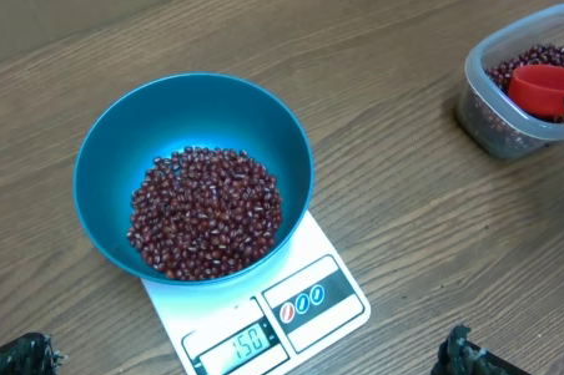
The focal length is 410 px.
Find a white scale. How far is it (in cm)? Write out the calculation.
Location: (251, 324)
Endpoints: (176, 349), (344, 265)
Span in pixels = sqrt((344 - 176)^2 + (349 - 265)^2) = 188 px
Actual span ≈ 15.1 cm
Depth = focal length * actual span / span in pixels = 410 * 15.1 / 188 = 32.9 cm
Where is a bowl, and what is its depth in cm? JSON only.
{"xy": [195, 109], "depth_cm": 33.9}
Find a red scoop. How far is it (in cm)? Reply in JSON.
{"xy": [542, 82], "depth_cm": 39.7}
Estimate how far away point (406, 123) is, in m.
0.422
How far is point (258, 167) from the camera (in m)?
0.345
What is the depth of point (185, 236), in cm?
31.1
